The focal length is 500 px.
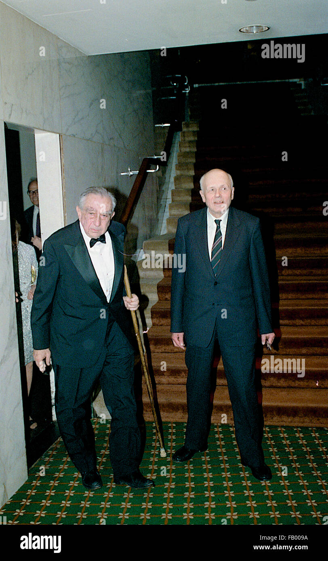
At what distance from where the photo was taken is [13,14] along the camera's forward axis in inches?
116

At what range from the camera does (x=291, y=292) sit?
16.1ft

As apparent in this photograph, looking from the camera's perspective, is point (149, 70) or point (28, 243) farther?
point (149, 70)

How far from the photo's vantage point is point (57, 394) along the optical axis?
2.98 m

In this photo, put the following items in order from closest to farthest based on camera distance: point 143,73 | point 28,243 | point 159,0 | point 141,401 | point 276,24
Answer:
1. point 159,0
2. point 276,24
3. point 141,401
4. point 28,243
5. point 143,73

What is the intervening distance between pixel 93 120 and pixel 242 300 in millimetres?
2358

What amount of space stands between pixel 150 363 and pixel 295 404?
130 centimetres

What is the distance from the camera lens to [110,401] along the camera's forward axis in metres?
3.05

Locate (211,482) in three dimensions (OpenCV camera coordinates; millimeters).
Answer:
(299, 1260, 3096)

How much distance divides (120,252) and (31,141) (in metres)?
4.50

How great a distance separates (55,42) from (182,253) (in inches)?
71.4

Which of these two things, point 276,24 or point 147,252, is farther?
point 147,252

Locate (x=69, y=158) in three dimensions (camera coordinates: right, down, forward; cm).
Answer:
(-73, -94, 382)

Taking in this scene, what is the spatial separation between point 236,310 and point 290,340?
5.25 feet

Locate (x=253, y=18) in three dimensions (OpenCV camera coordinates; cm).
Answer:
(58, -168, 319)

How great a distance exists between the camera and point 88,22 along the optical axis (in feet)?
10.6

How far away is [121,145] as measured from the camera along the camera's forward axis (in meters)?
5.32

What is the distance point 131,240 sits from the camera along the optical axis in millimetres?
4793

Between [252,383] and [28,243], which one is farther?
[28,243]

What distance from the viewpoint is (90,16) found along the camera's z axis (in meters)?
3.09

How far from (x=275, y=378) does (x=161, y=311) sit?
4.32 ft

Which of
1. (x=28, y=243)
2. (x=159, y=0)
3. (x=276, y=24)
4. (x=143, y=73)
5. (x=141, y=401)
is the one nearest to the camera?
(x=159, y=0)
